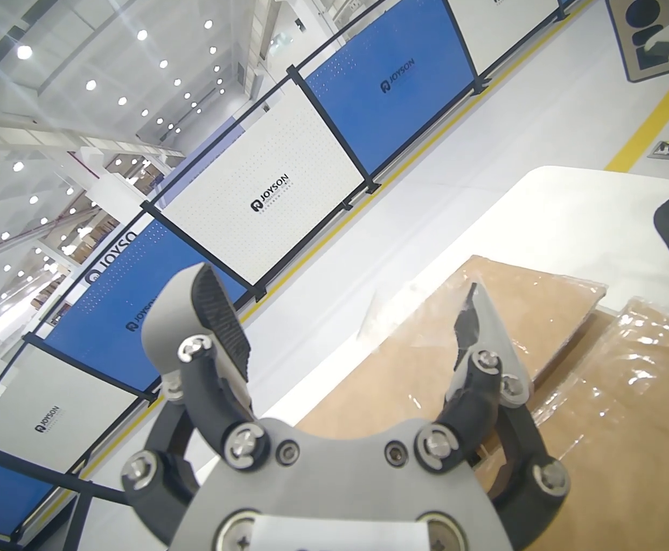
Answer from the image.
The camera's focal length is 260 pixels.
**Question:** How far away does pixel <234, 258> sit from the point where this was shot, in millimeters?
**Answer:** 2262 mm

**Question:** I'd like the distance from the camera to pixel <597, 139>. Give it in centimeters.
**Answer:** 113.6 cm

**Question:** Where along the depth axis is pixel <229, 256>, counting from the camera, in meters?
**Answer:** 2.242 m

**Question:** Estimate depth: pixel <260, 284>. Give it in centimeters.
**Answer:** 244.8 cm

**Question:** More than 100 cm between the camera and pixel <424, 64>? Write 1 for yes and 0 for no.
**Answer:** 1

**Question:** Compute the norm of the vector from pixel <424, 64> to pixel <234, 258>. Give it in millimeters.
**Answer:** 2349 mm

